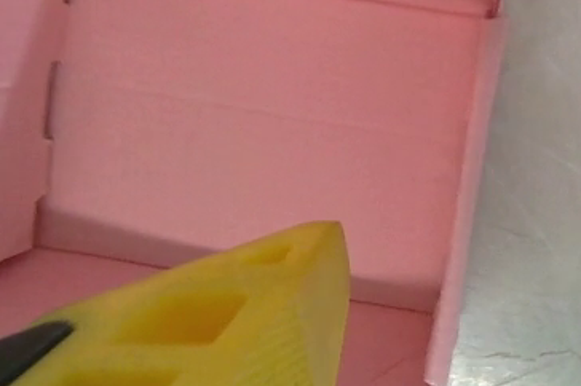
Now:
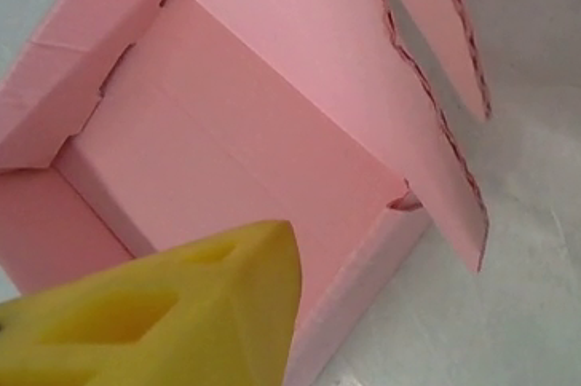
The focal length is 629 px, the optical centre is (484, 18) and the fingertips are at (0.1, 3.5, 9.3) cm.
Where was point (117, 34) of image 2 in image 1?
[34, 53]
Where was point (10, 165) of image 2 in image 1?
out of view
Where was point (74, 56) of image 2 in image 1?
out of view
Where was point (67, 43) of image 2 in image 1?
out of view
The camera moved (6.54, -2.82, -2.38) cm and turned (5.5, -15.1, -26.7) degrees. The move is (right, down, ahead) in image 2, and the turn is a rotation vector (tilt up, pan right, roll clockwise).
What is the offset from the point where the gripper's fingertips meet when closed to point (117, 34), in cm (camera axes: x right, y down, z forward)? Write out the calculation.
In image 1: (34, 53)
Lens distortion: small
With the camera's turn undone = (34, 53) rotated by (-5.5, 15.1, 26.7) degrees = (260, -41)
Parallax in x = 260 - 117 = 143 px
Pixels from centre = 260 - 484 = -224 px
Depth = (focal length * move right - pixels from centre * move ahead) / parallax = (629 * 6.54 - (-224) * (-2.38)) / 143 = (4113.66 - 533.12) / 143 = 3580.54 / 143 = 25.0 cm
Right of the camera = (x - centre x) * depth / focal length = (117 - 484) * 25.0 / 629 = -14.6 cm
Down from the camera = (y - centre y) * depth / focal length = (34 - 18) * 25.0 / 629 = 0.6 cm
From the fingertips = (right, down, depth) - fingertips = (-14.6, 0.6, 25.0) - (0.1, 3.5, 9.3) = (-14.7, -2.9, 15.7) cm
Would the fingertips close on that exact spot? no
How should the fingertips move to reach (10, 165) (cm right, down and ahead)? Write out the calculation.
In image 1: out of view, so can't triangulate
Depth: about 24.6 cm
Right of the camera: about -18.8 cm
Down from the camera: about 5.8 cm
From the fingertips = (right, down, depth) - fingertips = (-18.8, 5.8, 24.6) - (0.1, 3.5, 9.3) = (-18.9, 2.3, 15.3) cm
Would the fingertips close on that exact spot? no
